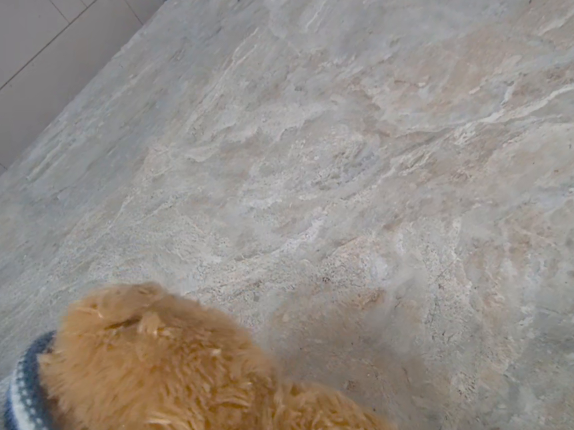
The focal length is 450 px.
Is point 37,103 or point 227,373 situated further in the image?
point 37,103

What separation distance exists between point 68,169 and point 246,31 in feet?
0.892

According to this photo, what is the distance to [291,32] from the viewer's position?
23.18 inches

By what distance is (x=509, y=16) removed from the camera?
1.419 ft

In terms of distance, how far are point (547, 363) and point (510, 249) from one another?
0.079 meters

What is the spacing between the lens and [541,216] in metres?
0.293

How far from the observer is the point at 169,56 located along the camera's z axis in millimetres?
682

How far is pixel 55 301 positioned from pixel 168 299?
1.052 feet

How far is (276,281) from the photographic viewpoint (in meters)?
0.366

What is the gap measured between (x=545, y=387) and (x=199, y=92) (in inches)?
19.47

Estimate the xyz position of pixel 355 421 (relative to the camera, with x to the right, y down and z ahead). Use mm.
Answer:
(29, 80, 177)

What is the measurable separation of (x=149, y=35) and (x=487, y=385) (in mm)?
686

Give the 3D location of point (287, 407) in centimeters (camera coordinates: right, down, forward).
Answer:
(0.1, 7.2, 17.6)

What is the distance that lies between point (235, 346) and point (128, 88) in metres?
0.561

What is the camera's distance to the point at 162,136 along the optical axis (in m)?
0.566

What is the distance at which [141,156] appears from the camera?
560 mm

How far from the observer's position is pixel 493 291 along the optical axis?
278 millimetres

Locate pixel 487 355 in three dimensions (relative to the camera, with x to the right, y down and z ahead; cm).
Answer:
(12.4, 8.2, 25.6)

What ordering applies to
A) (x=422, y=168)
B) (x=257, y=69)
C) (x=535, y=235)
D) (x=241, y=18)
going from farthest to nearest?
(x=241, y=18) > (x=257, y=69) > (x=422, y=168) > (x=535, y=235)

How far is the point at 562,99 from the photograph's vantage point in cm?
34.4

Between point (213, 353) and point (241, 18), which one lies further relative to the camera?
point (241, 18)

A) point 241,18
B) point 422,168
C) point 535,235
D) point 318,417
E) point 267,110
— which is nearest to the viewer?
point 318,417

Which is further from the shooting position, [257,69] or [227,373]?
[257,69]
